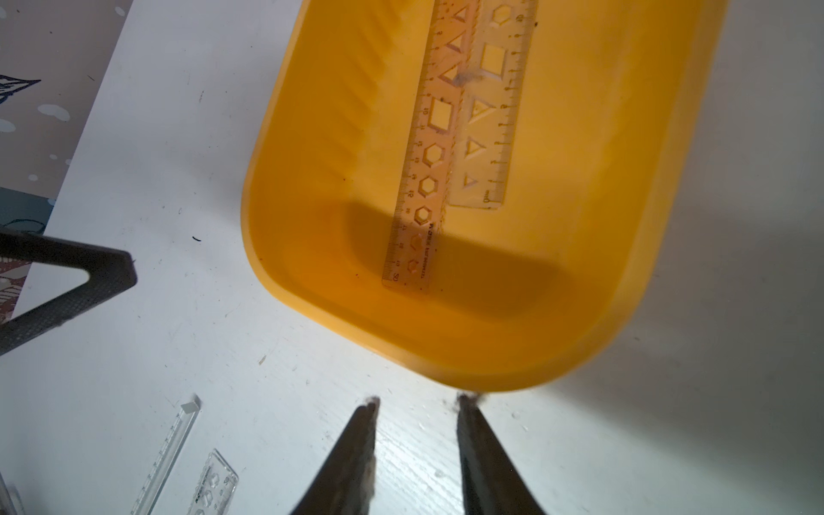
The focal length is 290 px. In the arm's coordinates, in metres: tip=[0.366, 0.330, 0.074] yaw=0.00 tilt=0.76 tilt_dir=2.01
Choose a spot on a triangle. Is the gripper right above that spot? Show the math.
Triangle: at (473, 147)
Going straight down, the gripper lands at: (457, 384)
Error right in the image ≈ 0.014 m
Error up in the image ≈ 0.121 m
Image right, in the arm's axes = (cos(yaw), sin(yaw)) = (cos(0.00), sin(0.00)) = (1.000, 0.000)
Image up, in the arm's axes = (-sin(yaw), cos(yaw)) = (0.000, 1.000)
Move = error right · image right + error up · image up = 0.014 · (1.000, 0.000) + 0.121 · (0.000, 1.000) = (0.014, 0.121) m
Goal = tip + move = (0.366, 0.330) + (0.014, 0.121) = (0.380, 0.451) m
Length of the move = √(0.014² + 0.121²) = 0.122 m
Lined up (within 0.02 m)? 0.122 ≥ 0.02, so no
